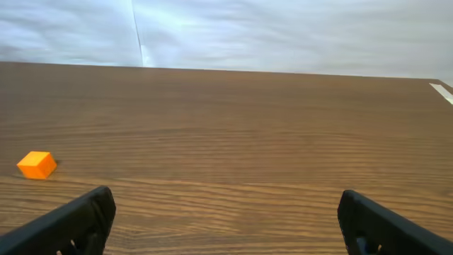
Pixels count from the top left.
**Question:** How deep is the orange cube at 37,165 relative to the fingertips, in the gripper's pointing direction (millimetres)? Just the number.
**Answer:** 165

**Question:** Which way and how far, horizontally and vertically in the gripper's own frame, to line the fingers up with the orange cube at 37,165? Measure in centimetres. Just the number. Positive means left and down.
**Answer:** +25.0, +10.9

